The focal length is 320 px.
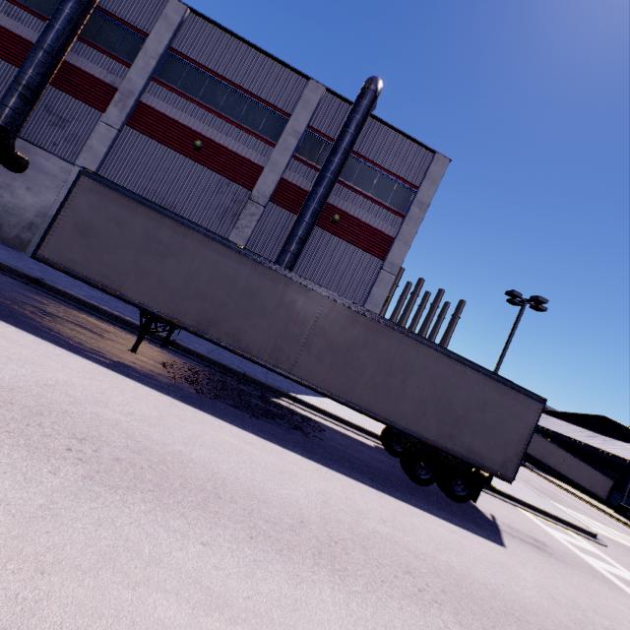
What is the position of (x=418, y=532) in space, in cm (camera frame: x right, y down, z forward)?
(205, 428, 621)

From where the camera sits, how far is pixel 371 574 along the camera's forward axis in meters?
4.23

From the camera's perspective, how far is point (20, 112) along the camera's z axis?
13812 mm

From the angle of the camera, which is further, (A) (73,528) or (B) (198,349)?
(B) (198,349)

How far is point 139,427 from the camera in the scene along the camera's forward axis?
16.7 feet

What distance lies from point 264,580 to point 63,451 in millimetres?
2769

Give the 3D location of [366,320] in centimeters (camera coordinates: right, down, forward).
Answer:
(154, 16, 936)

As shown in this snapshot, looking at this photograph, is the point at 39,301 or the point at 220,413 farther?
the point at 39,301

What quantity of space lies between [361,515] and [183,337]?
402 inches

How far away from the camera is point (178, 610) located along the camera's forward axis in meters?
2.60

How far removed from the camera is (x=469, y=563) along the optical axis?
5.90 meters

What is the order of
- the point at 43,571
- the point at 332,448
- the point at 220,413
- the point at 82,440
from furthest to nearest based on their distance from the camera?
1. the point at 332,448
2. the point at 220,413
3. the point at 82,440
4. the point at 43,571

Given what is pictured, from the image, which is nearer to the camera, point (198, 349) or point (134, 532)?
point (134, 532)

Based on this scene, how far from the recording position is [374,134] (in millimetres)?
17656

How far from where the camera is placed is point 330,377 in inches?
362

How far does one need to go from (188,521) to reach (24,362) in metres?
4.24

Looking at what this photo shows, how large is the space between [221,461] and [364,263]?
13942 mm

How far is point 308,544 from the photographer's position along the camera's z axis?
166 inches

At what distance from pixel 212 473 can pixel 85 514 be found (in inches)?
74.9

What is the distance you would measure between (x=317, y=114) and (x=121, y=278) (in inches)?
560

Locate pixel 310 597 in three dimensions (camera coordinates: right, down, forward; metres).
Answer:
(-0.05, 3.03, 3.38)

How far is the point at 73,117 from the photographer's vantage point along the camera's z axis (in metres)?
15.6

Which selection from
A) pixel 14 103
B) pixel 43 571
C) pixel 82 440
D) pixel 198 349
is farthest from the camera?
pixel 14 103
